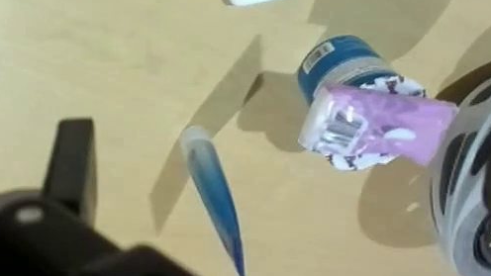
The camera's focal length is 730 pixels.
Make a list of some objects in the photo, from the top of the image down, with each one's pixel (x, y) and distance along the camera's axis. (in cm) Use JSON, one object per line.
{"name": "blue cylindrical container", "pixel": [347, 60], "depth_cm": 60.4}
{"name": "pink plastic package", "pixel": [372, 127], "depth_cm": 54.4}

